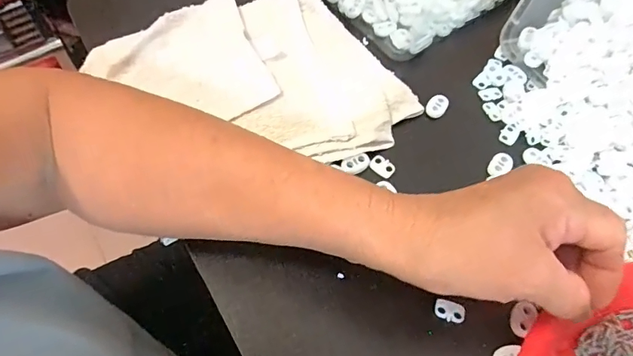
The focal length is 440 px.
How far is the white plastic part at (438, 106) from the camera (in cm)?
35.8
